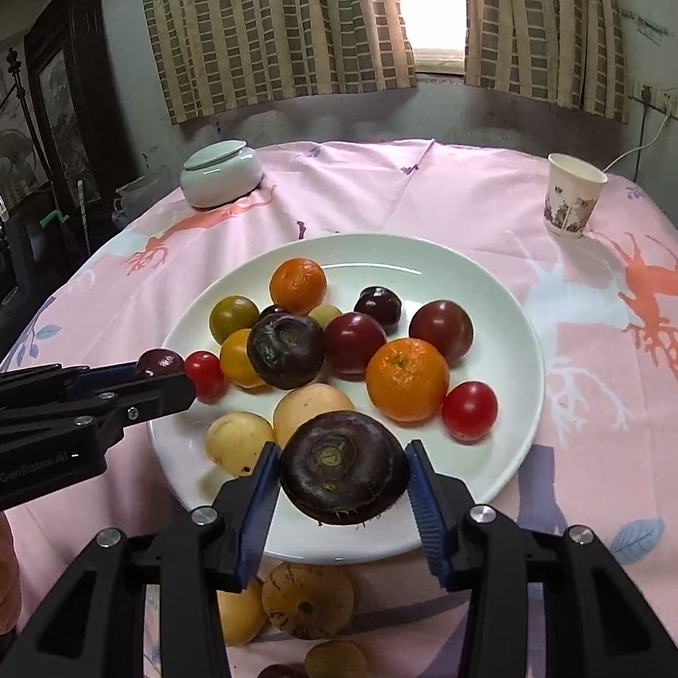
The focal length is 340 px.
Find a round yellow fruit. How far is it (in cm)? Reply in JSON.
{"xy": [304, 403], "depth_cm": 17.8}
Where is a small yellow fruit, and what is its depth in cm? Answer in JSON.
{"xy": [242, 617], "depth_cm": 12.0}
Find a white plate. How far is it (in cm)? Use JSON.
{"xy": [422, 272], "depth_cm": 26.4}
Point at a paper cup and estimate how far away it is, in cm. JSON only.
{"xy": [576, 184], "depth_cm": 25.5}
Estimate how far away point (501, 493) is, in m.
0.16
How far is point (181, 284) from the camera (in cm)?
33.9
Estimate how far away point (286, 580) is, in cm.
12.5
